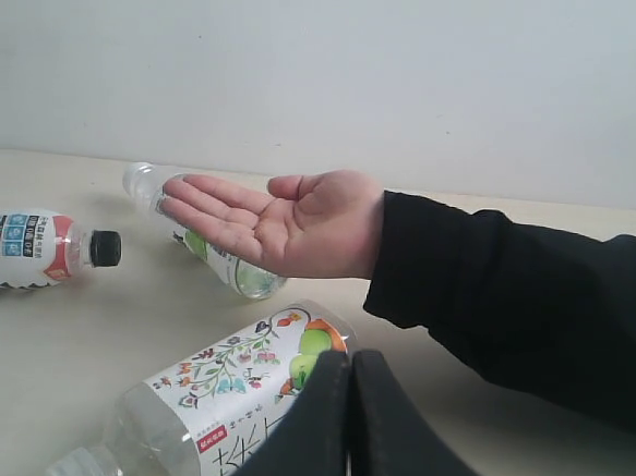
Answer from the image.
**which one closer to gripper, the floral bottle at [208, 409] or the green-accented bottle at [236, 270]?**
The floral bottle.

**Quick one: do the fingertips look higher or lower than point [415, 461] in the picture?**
Higher.

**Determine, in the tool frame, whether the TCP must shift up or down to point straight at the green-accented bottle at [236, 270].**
Down.

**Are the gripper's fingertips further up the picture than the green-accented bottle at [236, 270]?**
No.

